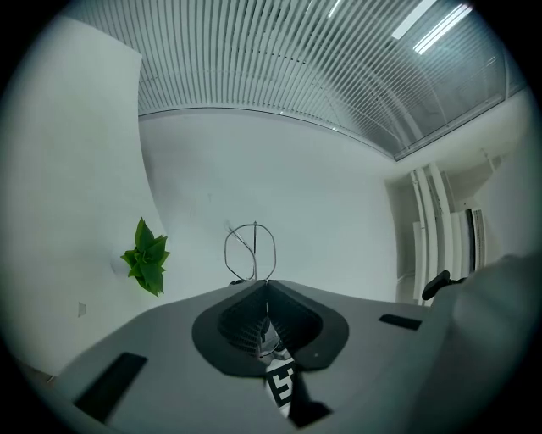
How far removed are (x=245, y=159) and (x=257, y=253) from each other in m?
0.50

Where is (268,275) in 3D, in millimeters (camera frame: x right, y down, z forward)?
(-14, 292, 603)

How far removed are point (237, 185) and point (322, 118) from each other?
0.54 meters

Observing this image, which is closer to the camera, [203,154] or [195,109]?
[195,109]

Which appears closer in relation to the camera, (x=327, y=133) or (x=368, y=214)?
(x=327, y=133)

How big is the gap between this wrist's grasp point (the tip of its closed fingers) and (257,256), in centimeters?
52.3

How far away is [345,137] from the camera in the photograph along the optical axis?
57.2cm

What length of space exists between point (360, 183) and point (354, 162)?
194mm

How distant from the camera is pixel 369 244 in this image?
0.80m

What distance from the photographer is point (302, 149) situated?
64.3 cm

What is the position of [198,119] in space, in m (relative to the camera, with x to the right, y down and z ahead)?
(-0.312, -0.413, 0.425)

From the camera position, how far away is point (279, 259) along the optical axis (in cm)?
62.8

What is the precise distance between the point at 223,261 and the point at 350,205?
2.794 feet

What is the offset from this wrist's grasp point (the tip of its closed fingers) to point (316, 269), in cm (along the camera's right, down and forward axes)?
(24.2, 24.3, 55.7)

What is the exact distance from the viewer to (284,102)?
17.37 inches

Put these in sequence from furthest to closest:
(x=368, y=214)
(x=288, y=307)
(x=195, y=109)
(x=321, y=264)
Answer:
(x=368, y=214) → (x=321, y=264) → (x=195, y=109) → (x=288, y=307)

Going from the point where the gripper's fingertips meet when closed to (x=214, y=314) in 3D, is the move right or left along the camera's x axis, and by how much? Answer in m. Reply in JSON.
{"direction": "left", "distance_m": 0.039}

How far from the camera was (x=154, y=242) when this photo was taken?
25.0 cm

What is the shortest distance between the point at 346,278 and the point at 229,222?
790 mm

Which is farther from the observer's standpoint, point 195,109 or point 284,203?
point 284,203

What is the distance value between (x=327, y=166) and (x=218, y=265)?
867 millimetres

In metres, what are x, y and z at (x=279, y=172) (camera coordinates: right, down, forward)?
(0.041, -0.247, 0.693)

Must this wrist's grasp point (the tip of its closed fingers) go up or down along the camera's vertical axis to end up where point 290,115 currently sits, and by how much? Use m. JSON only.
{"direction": "up", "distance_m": 0.493}

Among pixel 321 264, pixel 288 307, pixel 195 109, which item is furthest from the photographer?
pixel 321 264

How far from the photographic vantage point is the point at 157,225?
469mm

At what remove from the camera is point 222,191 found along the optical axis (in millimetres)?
612

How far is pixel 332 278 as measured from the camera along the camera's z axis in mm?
682
